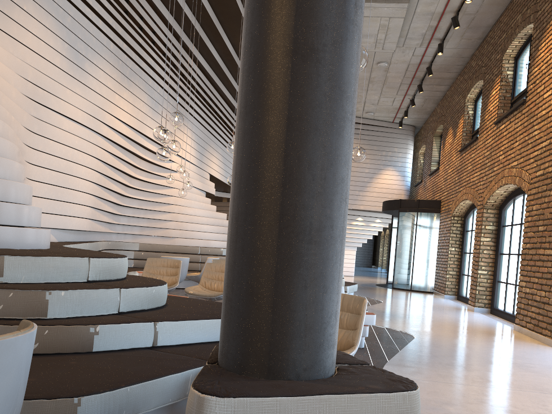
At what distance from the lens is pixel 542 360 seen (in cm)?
557

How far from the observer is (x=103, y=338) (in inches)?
113

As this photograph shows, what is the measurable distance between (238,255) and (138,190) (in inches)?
355

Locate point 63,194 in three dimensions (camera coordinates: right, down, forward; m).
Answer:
(-2.75, -0.15, 6.49)

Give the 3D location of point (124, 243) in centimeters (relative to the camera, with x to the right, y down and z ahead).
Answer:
(-316, 76, 1031)

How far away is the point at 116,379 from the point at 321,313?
1416 mm

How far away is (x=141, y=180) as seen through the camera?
32.9 ft

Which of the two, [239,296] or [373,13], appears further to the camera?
[373,13]

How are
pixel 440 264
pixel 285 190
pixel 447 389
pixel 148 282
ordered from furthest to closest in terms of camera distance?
1. pixel 440 264
2. pixel 447 389
3. pixel 148 282
4. pixel 285 190

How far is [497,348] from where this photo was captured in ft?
20.1

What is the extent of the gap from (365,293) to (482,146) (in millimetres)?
4509

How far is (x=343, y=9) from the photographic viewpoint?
149cm

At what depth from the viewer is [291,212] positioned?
1410mm

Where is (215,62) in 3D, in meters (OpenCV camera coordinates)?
(-1.47, -3.50, 12.53)

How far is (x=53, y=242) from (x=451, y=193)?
10664mm

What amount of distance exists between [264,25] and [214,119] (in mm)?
12637

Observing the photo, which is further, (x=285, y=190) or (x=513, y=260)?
(x=513, y=260)

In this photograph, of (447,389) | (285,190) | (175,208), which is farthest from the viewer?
(175,208)

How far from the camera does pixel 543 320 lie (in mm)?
6970

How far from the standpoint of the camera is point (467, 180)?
39.6 ft

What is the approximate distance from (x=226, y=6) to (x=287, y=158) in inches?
387

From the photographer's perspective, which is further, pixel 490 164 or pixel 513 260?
pixel 490 164

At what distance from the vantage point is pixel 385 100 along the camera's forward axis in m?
16.9
